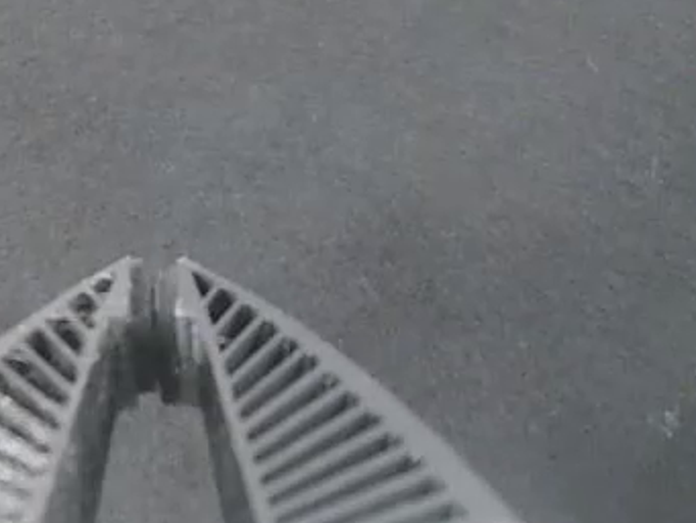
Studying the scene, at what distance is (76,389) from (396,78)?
0.142 m

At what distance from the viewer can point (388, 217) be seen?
0.690 feet

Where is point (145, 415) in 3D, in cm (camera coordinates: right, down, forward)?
(-4.3, 3.3, 19.5)

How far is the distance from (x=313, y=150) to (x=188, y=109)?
38mm

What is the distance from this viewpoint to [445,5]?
0.780 ft

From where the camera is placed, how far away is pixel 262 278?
20.8cm

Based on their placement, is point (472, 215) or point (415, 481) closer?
point (415, 481)

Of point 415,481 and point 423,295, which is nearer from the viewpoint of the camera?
point 415,481

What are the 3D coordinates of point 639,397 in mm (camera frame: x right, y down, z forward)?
(54, 25, 183)

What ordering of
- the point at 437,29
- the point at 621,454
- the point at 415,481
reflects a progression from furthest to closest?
the point at 437,29 → the point at 621,454 → the point at 415,481

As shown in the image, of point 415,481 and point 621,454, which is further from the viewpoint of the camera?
point 621,454

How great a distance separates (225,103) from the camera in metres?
0.235

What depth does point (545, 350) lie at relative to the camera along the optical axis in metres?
0.190

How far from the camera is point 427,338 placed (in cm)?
19.5

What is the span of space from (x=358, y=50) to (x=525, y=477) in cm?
11.4

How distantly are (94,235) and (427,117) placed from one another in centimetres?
8.6

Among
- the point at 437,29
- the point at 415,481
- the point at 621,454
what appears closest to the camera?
the point at 415,481

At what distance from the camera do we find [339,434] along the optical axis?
10.4cm

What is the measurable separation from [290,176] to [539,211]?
58 mm

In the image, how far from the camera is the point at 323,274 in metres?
0.206

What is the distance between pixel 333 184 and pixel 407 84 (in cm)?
3.3

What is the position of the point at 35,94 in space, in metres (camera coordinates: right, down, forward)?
(-0.087, -0.046, 0.247)

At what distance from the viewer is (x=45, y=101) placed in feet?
0.806
